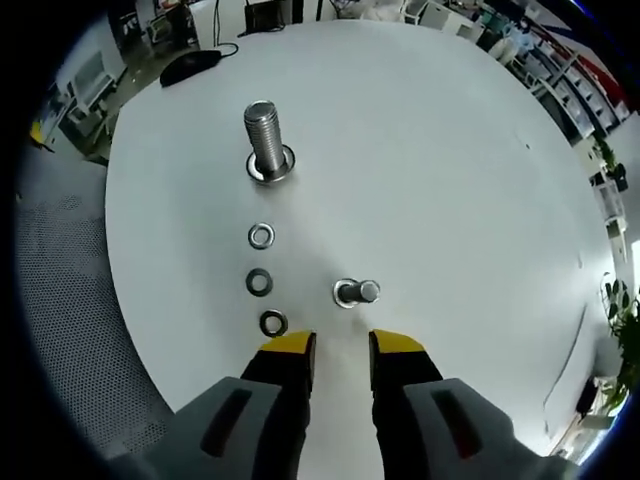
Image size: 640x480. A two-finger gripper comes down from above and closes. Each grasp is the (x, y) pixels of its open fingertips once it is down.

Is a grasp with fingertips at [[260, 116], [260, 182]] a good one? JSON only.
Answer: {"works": true}

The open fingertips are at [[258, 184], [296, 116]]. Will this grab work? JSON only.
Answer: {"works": true}

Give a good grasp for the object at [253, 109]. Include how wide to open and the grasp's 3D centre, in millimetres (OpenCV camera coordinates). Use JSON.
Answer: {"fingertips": [[226, 150], [312, 139]], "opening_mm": 58, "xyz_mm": [-42, -63, 122]}

